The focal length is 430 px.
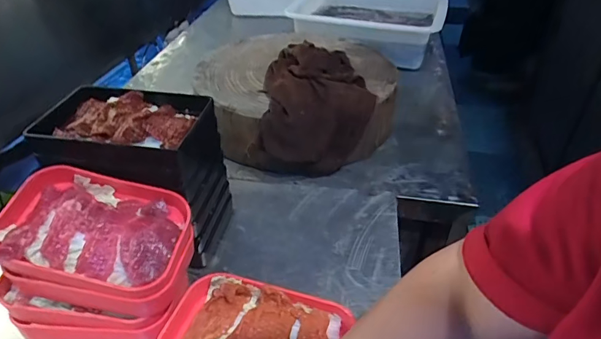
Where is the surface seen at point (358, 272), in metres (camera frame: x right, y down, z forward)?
(0.077, 0.138, 0.575)

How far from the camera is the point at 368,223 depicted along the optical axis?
0.646 m

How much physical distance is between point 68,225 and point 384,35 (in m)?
0.767

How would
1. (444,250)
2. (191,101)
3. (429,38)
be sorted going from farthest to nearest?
1. (429,38)
2. (191,101)
3. (444,250)

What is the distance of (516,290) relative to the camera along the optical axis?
10.44 inches

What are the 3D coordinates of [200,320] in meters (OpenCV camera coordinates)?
(-0.107, 0.161, 0.460)

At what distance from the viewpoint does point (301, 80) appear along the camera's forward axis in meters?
0.747

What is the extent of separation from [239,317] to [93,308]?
15.6 cm

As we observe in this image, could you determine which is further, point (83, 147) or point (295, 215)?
point (295, 215)

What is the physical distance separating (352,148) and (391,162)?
81mm

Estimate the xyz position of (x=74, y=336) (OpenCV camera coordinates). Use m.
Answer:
(-0.253, 0.187, 0.482)

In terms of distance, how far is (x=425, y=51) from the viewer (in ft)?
3.518

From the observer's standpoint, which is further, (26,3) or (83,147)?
(26,3)

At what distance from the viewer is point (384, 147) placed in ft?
2.643

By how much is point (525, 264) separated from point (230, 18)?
1250 millimetres

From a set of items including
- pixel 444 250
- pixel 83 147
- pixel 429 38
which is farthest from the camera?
pixel 429 38

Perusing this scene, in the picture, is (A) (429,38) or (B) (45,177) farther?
(A) (429,38)

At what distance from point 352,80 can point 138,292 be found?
50.0cm

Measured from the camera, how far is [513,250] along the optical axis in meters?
0.267

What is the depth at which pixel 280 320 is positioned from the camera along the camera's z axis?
0.453 meters

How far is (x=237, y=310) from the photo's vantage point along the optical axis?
1.540ft

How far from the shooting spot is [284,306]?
46.9 cm

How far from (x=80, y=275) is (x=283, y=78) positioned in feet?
1.529
